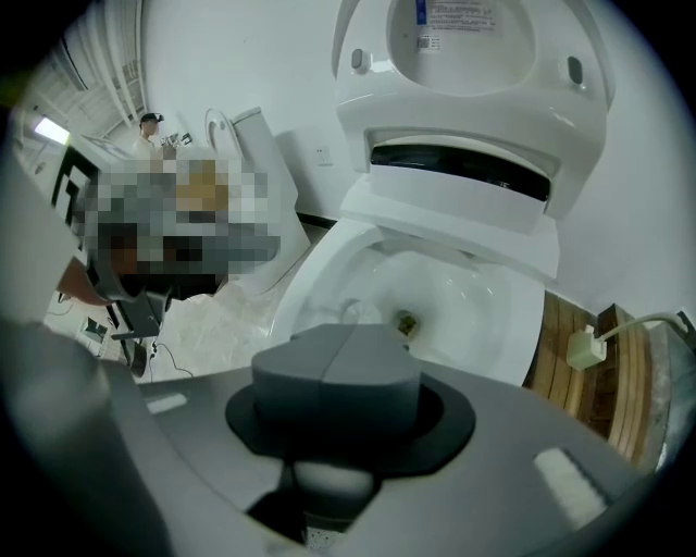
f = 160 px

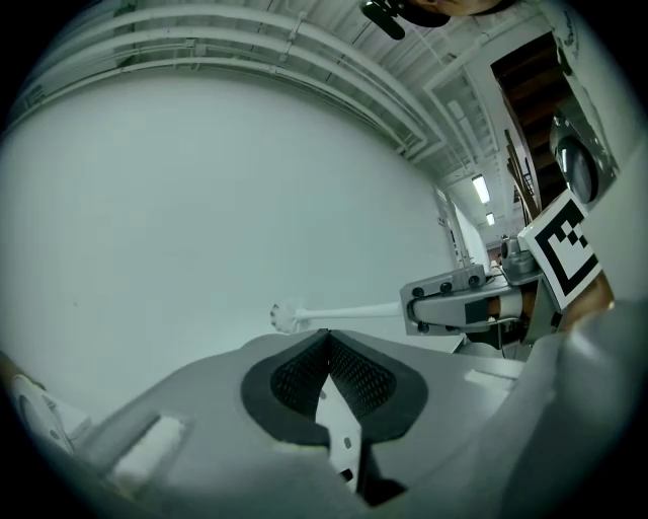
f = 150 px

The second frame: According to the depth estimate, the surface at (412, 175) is one thousand three hundred seventy-five millimetres from the camera.
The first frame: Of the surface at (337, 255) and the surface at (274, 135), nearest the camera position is the surface at (337, 255).
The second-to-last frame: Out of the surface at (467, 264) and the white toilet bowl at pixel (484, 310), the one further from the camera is the surface at (467, 264).
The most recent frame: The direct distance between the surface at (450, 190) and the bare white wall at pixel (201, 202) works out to three thousand three hundred seventy-five millimetres.
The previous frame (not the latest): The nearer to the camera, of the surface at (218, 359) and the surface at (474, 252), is the surface at (474, 252).
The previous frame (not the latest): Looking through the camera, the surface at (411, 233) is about two hundred seventy-four millimetres away.
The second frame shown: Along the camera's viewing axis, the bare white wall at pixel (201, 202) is four hundred fifteen millimetres out.
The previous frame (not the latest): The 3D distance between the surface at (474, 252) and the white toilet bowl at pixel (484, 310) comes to one hundred eleven millimetres.
